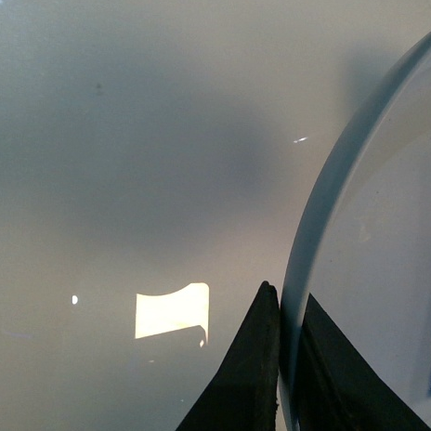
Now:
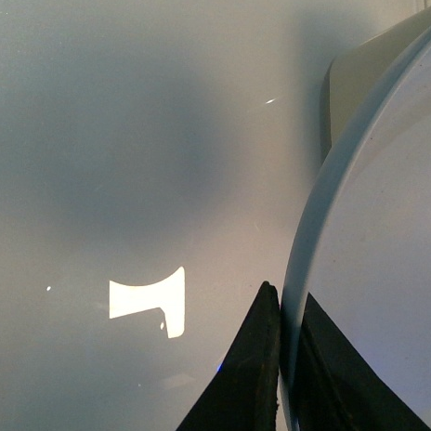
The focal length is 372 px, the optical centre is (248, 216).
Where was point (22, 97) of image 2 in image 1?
[123, 140]
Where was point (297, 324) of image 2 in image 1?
on the gripper
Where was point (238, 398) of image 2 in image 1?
on the gripper
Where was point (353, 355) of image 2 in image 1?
on the gripper
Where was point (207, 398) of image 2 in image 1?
on the gripper
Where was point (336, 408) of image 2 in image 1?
on the gripper
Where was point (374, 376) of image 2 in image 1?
on the gripper
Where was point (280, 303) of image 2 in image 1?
on the gripper
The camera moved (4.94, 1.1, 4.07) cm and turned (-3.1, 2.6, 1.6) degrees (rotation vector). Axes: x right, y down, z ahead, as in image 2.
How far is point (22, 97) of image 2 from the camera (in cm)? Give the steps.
In image 1: (123, 140)
Lens distortion: small
With the camera's turn undone = (123, 140) rotated by (3.1, -2.6, -1.6) degrees = (100, 121)
Parallax in x = 100 - 22 = 78 px
Pixels from centre = 100 - 248 = -148 px
Depth = (focal length * move right - pixels from centre * move ahead) / parallax = (372 * 4.94 - (-148) * 4.07) / 78 = (1837.68 - (-602.36)) / 78 = 2440.04 / 78 = 31.3 cm
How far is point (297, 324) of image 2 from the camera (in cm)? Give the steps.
In image 1: it moves with the camera, so can't triangulate
Depth: about 8.3 cm
